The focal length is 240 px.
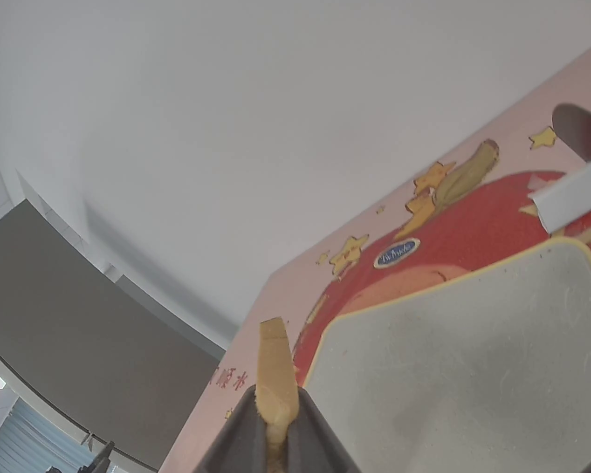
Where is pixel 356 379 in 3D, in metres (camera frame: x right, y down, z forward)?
(0.055, 0.122, 0.185)

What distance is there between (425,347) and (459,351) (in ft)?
0.091

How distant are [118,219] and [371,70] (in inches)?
38.32

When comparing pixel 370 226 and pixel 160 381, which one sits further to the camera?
pixel 160 381

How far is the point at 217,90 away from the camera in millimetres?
408

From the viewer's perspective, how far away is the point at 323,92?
1.182 feet

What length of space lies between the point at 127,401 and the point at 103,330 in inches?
9.90

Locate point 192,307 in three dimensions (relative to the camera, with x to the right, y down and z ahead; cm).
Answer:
(-49.2, 33.5, 106.2)

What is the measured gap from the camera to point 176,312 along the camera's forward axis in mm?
1200

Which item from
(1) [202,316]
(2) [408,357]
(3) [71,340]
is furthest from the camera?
(1) [202,316]

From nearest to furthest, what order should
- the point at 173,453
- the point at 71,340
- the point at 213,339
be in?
the point at 173,453 < the point at 71,340 < the point at 213,339

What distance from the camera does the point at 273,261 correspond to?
0.652 metres

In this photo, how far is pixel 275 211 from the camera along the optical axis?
54.5 cm

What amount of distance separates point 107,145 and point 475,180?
33.90 inches

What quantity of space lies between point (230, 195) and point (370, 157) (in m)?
0.326

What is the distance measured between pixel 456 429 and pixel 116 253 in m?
1.365

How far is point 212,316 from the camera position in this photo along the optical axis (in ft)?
3.413

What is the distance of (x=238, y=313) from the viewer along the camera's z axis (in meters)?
0.919

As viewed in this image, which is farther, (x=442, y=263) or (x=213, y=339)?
(x=213, y=339)

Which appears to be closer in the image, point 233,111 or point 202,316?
point 233,111

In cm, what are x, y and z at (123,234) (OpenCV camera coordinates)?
(-72.0, -2.3, 87.7)

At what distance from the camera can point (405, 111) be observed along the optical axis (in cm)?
33.6

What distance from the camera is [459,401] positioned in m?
0.107
